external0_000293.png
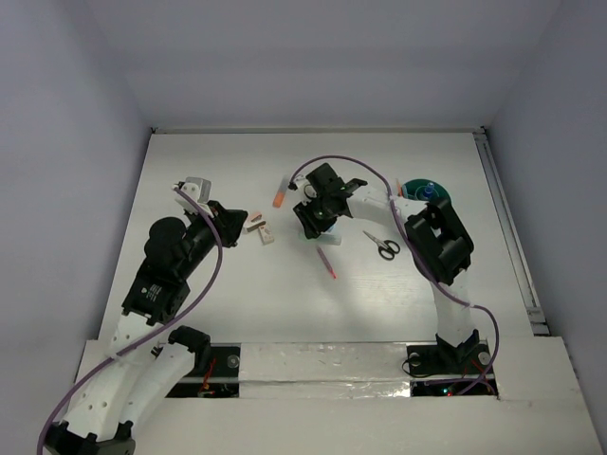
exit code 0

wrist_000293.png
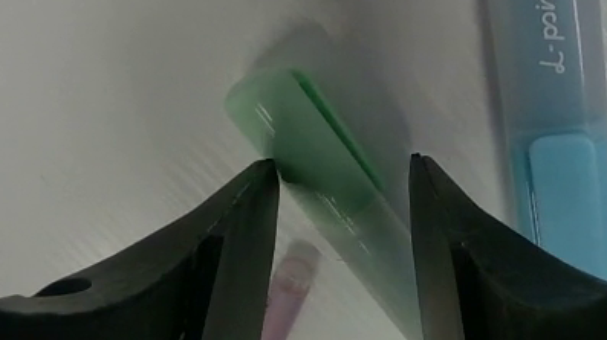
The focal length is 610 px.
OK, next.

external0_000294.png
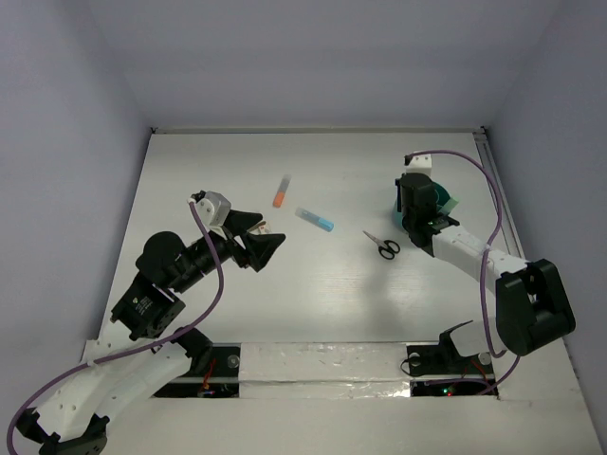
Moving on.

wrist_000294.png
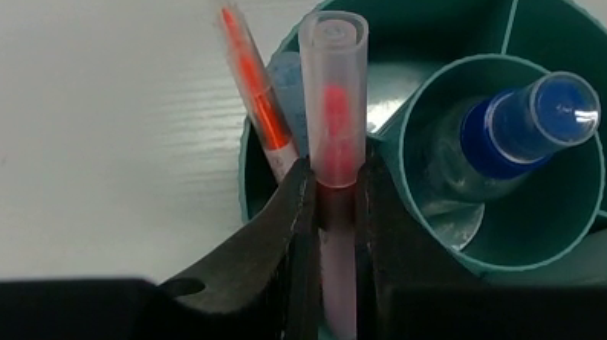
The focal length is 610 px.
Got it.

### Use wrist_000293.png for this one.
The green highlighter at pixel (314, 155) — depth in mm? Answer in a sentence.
The distance from the camera to the green highlighter at pixel (314, 155) comes out to 145 mm.

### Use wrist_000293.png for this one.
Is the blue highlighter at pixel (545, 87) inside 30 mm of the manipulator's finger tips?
no

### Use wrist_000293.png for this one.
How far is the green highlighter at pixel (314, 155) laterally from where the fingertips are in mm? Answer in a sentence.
The left-right offset of the green highlighter at pixel (314, 155) with respect to the end effector is 7 mm left.

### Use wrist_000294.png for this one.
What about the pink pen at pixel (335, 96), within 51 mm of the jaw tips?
yes

